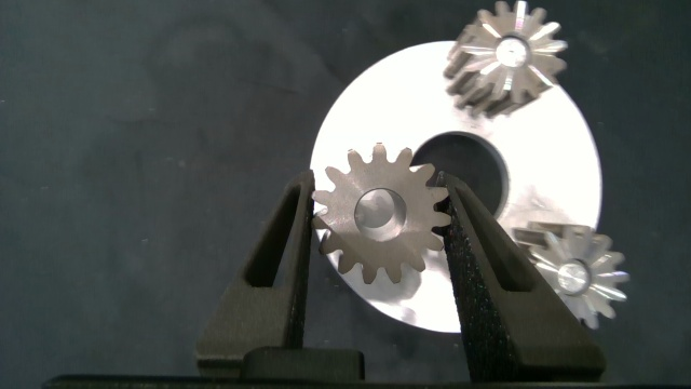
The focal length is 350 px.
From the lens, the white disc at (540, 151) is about 0.168 m away.
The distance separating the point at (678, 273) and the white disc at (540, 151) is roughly 0.098 m.
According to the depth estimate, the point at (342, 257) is 0.102 m from the camera.
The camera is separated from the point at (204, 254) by 0.171 m.
